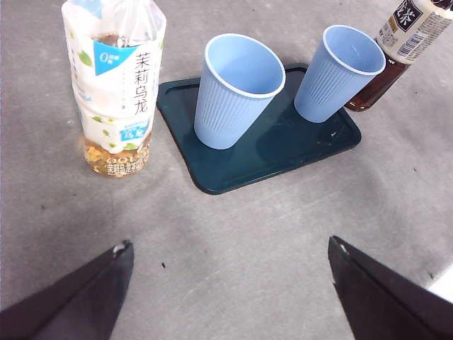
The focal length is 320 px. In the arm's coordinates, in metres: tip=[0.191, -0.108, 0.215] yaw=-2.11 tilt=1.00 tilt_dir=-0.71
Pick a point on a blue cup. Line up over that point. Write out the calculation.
Blue cup: pixel (333, 84)
Going straight down, the gripper lands at: (176, 332)
Offset right in the picture ≈ 0.153 m
Offset up in the picture ≈ 0.263 m
Picture right, in the arm's axes = (cos(yaw), sin(yaw)) = (cos(-2.11), sin(-2.11)) = (-0.513, -0.858)
Picture up, in the arm's axes = (-sin(yaw), cos(yaw)) = (0.858, -0.513)
Move = offset right × picture right + offset up × picture up = 0.153 × (-0.513, -0.858) + 0.263 × (0.858, -0.513) = (0.147, -0.266) m
New position = tip + move = (0.191, -0.108) + (0.147, -0.266) = (0.338, -0.374) m
Distance to move = √(0.147² + (-0.266)²) = 0.304 m
Lined up before moving (within 0.02 m)? 0.304 ≥ 0.02, so no
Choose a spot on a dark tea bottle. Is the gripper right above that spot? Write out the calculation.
Dark tea bottle: pixel (417, 21)
Going straight down, the gripper lands at: (176, 332)
Offset right in the picture ≈ 0.230 m
Offset up in the picture ≈ 0.309 m
Picture right, in the arm's axes = (cos(yaw), sin(yaw)) = (cos(-2.11), sin(-2.11)) = (-0.513, -0.858)
Picture up, in the arm's axes = (-sin(yaw), cos(yaw)) = (0.858, -0.513)
Move = offset right × picture right + offset up × picture up = 0.230 × (-0.513, -0.858) + 0.309 × (0.858, -0.513) = (0.147, -0.356) m
New position = tip + move = (0.191, -0.108) + (0.147, -0.356) = (0.338, -0.464) m
Distance to move = √(0.147² + (-0.356)²) = 0.385 m
Lined up (within 0.02 m)? 0.385 ≥ 0.02, so no
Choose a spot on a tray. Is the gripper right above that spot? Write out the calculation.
Tray: pixel (282, 142)
Going straight down, the gripper lands at: (176, 332)
Offset right in the picture ≈ 0.113 m
Offset up in the picture ≈ 0.225 m
Picture right, in the arm's axes = (cos(yaw), sin(yaw)) = (cos(-2.11), sin(-2.11)) = (-0.513, -0.858)
Picture up, in the arm's axes = (-sin(yaw), cos(yaw)) = (0.858, -0.513)
Move = offset right × picture right + offset up × picture up = 0.113 × (-0.513, -0.858) + 0.225 × (0.858, -0.513) = (0.135, -0.212) m
New position = tip + move = (0.191, -0.108) + (0.135, -0.212) = (0.326, -0.320) m
Distance to move = √(0.135² + (-0.212)²) = 0.251 m
Lined up (within 0.02 m)? 0.251 ≥ 0.02, so no
